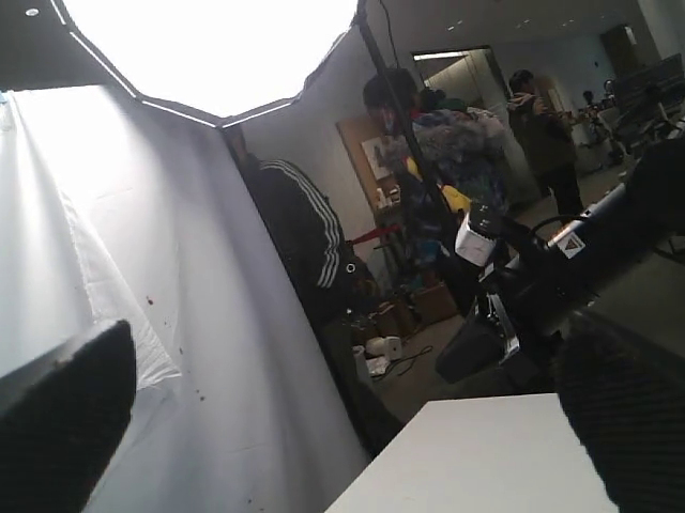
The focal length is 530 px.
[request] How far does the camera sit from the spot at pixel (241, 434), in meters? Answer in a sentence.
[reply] Along the camera's viewing axis, the spot at pixel (241, 434) is 1.28 m out.
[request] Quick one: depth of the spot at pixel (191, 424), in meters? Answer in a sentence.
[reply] The z-distance from the camera to the spot at pixel (191, 424) is 1.20 m.
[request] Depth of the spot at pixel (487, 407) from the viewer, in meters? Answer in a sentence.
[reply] The depth of the spot at pixel (487, 407) is 0.88 m.
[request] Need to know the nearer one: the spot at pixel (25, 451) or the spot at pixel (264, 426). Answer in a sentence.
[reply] Between the spot at pixel (25, 451) and the spot at pixel (264, 426), the one that comes first in depth is the spot at pixel (25, 451).
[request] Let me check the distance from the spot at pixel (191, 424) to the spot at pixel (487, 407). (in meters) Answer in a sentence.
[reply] In the real scene, the spot at pixel (191, 424) and the spot at pixel (487, 407) are separated by 0.68 m, point to point.
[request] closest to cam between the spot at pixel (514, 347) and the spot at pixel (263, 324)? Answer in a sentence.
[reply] Of the spot at pixel (514, 347) and the spot at pixel (263, 324), nearest the camera position is the spot at pixel (514, 347).
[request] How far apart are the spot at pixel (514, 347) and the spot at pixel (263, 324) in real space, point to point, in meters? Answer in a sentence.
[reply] Measured in 3D, the distance from the spot at pixel (514, 347) to the spot at pixel (263, 324) is 1.10 m.
